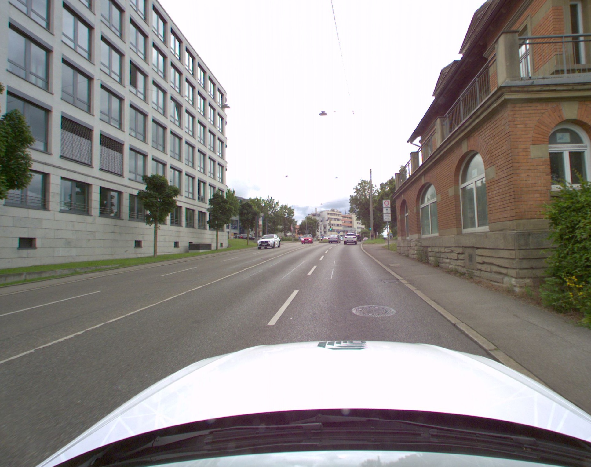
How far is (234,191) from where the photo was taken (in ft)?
260

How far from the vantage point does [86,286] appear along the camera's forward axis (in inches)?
442

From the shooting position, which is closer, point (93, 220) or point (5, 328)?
point (5, 328)

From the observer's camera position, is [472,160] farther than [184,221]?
No

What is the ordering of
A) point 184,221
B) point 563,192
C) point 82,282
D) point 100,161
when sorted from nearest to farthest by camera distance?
point 563,192 < point 82,282 < point 100,161 < point 184,221

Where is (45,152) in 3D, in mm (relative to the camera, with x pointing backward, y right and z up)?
(-18365, -13371, 4391)

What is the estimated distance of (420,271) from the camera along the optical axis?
10.0 m

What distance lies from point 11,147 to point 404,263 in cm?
1683

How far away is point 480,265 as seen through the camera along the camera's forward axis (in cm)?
739

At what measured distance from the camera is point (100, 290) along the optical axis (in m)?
10.0

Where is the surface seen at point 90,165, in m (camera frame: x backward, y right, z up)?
(-21.20, -12.88, 4.33)

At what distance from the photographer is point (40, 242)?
17918mm

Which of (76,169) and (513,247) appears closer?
(513,247)

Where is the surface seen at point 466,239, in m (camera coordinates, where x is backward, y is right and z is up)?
(-8.15, 5.13, -0.19)

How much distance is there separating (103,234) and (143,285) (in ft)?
46.1

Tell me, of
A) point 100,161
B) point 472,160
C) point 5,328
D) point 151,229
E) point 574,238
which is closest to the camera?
point 574,238

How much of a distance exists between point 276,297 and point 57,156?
18356 millimetres

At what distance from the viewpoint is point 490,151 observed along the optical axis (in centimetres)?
673

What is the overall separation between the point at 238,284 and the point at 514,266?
7.32 m

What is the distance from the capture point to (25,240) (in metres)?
17.3

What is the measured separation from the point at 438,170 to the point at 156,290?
10.3 meters

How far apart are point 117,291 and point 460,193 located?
10827 mm

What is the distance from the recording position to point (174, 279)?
457 inches
